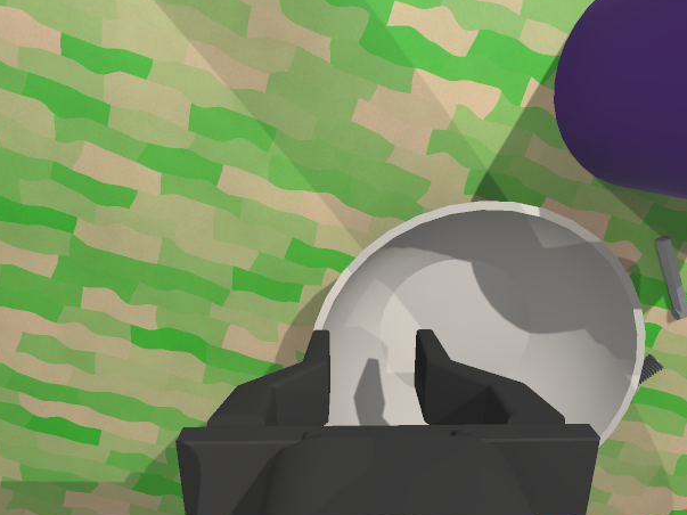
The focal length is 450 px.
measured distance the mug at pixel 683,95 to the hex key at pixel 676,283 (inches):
4.4
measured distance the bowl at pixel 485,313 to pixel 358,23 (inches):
5.0
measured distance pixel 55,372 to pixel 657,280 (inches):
10.7
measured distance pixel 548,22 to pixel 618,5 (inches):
1.1
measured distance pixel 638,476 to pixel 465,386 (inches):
6.5
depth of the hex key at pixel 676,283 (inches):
7.4
